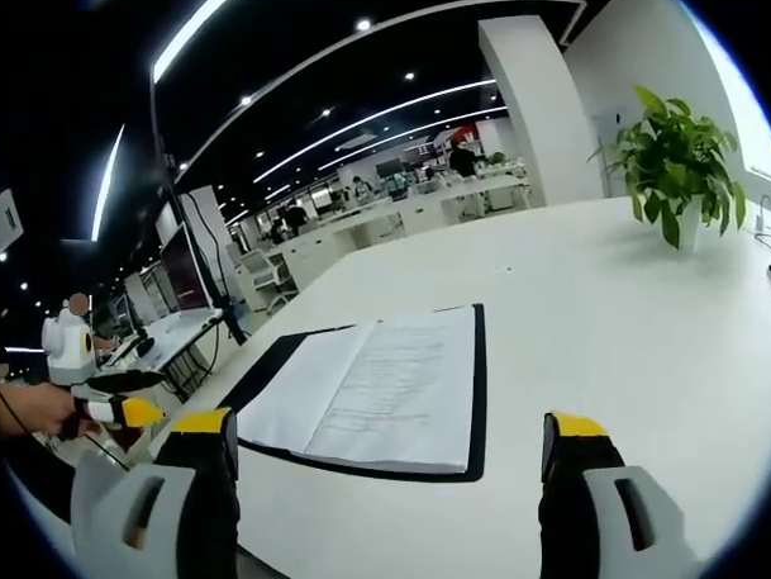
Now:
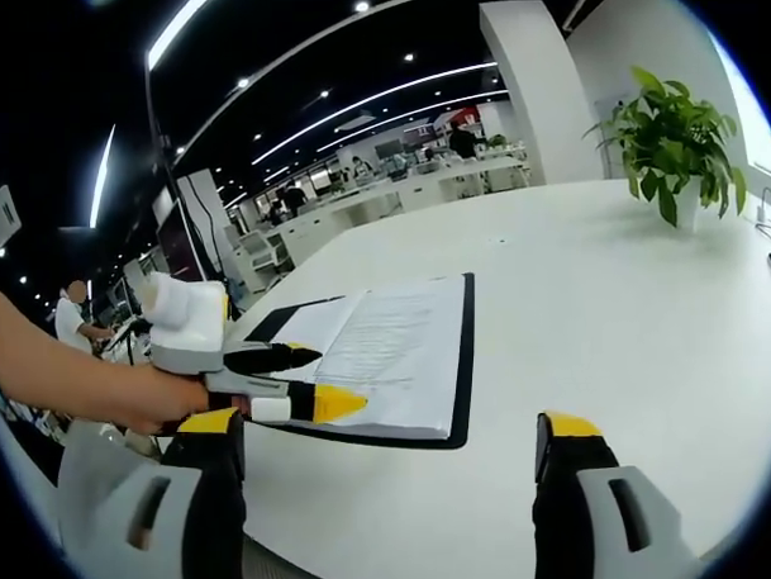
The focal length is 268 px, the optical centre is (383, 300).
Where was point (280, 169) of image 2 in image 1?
[281, 187]
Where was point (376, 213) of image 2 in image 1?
[378, 233]
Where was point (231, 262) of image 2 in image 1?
[232, 281]
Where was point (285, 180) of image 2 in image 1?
[286, 198]
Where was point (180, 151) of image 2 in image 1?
[183, 167]
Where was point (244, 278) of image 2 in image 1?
[245, 296]
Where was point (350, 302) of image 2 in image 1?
[360, 332]
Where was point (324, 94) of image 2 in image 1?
[326, 112]
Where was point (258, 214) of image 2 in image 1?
[259, 232]
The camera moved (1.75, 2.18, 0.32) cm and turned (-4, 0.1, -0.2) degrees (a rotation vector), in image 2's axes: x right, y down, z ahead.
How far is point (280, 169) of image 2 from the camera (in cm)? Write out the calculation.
In image 1: (281, 187)
Lens distortion: too large to triangulate
Depth: about 514.6 cm
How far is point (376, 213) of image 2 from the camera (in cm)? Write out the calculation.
In image 1: (378, 233)
Lens distortion: small
With the camera's turn undone = (378, 233) rotated by (4, -0.1, 0.2) degrees = (378, 213)
Parallax in x = 378 - 376 = 2 px, too small to triangulate
Depth: about 374.7 cm
